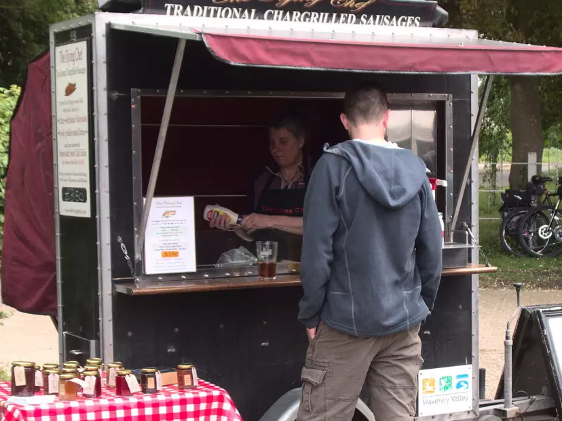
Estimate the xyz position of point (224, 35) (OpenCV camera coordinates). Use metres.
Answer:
(-0.21, -0.65, 4.59)

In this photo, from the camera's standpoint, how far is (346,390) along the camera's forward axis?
15.9ft

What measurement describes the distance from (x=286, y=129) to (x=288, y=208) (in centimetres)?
42

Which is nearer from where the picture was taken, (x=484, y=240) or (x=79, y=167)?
(x=79, y=167)

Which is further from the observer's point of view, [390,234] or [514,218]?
[514,218]

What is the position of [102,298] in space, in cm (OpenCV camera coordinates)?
(-77, 38, 523)

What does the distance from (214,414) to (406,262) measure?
0.99m

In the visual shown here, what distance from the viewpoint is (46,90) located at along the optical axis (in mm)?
5843

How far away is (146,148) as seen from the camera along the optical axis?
6.80 m

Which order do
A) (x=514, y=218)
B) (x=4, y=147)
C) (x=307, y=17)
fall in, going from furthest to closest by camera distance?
(x=514, y=218) → (x=4, y=147) → (x=307, y=17)

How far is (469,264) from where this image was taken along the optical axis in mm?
6132

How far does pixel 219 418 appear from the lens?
4844 mm

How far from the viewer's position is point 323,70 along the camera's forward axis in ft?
19.3

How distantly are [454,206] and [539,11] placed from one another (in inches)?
471

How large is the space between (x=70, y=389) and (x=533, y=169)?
49.7 feet

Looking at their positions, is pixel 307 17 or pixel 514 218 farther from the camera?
pixel 514 218

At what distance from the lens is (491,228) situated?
22.5m

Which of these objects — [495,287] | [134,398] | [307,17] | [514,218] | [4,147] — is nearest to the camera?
[134,398]

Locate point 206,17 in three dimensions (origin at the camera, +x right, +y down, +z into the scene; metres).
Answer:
(-0.32, -0.85, 5.41)

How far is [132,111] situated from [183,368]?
1.15 meters

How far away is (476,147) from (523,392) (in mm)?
1534

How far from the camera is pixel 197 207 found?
725 centimetres

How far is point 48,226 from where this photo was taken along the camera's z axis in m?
5.90
